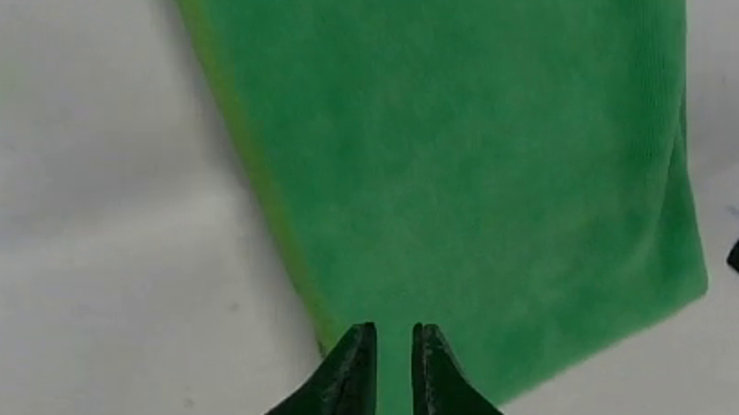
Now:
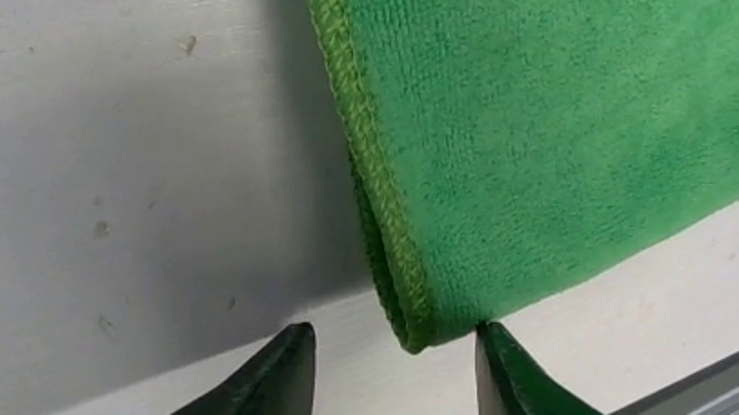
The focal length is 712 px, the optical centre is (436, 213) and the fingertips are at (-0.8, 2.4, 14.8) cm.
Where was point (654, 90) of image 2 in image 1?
[500, 301]
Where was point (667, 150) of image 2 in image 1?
[523, 333]
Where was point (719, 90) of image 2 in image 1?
[547, 296]
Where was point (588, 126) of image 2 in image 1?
[461, 325]
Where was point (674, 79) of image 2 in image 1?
[518, 292]
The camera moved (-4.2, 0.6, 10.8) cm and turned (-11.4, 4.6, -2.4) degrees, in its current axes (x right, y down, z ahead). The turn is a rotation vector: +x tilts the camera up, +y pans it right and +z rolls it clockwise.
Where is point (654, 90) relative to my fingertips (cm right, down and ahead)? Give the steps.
In image 1: (500, 301)
Lens distortion: small
Without the rotation = (500, 301) rotated by (11.4, -4.6, 2.4) degrees = (442, 160)
Parallax in x = 442 - 654 = -212 px
Pixels from centre = 442 - 436 = 6 px
Depth = (focal length * move right - pixels from centre * move ahead) / parallax = (712 * (-4.2) - 6 * 10.8) / (-212) = (-2990.4 - 64.8) / (-212) = -3055.2 / (-212) = 14.4 cm
Right of the camera = (x - centre x) * depth / focal length = (654 - 436) * 14.4 / 712 = 4.4 cm
Down from the camera = (y - centre y) * depth / focal length = (90 - 213) * 14.4 / 712 = -2.5 cm
Offset = (right, down, depth) - fingertips = (4.4, -2.5, 14.4) - (-0.8, 2.4, 14.8) = (5.2, -4.9, -0.4) cm
Would closing now pinch that exact spot? no
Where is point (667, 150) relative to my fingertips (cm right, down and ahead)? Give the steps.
In image 1: (523, 333)
Lens distortion: small
Without the rotation = (523, 333) rotated by (11.4, -4.6, 2.4) degrees = (462, 192)
Parallax in x = 462 - 667 = -205 px
Pixels from centre = 462 - 436 = 26 px
Depth = (focal length * move right - pixels from centre * move ahead) / parallax = (712 * (-4.2) - 26 * 10.8) / (-205) = (-2990.4 - 280.8) / (-205) = -3271.2 / (-205) = 16.0 cm
Right of the camera = (x - centre x) * depth / focal length = (667 - 436) * 16.0 / 712 = 5.2 cm
Down from the camera = (y - centre y) * depth / focal length = (150 - 213) * 16.0 / 712 = -1.4 cm
Offset = (right, down, depth) - fingertips = (5.2, -1.4, 16.0) - (-0.8, 2.4, 14.8) = (6.0, -3.8, 1.2) cm
Would closing now pinch that exact spot? no
